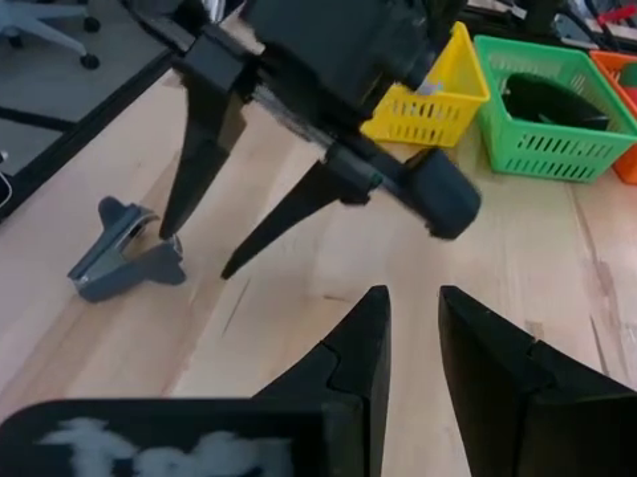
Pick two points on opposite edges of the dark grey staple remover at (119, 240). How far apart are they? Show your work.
True span ≈ 5.0 cm
Opposite edges: (110, 197), (130, 288)
Apparent span = √((130 − 110)² + (288 − 197)²) = 93 px
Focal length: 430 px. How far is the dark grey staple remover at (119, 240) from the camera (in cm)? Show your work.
Depth = focal length × true span / apparent span = 430 × 5.0 / 93 = 23.1 cm
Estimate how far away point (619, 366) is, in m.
0.245
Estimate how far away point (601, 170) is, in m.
0.342
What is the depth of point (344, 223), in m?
0.291
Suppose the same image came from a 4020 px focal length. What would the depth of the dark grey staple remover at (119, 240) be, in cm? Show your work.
Depth = focal length × true span / apparent span = 4020 × 5.0 / 93 = 216.1 cm
